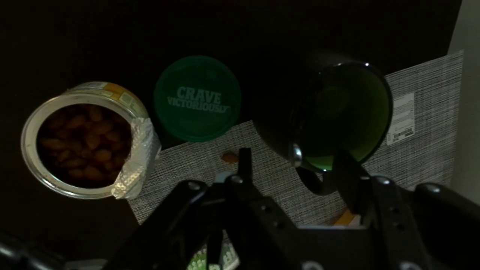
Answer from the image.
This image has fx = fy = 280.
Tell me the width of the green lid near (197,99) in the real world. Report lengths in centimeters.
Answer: roughly 8.5 cm
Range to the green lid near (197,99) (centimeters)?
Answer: roughly 27.1 cm
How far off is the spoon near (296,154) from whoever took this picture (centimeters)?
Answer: roughly 14.7 cm
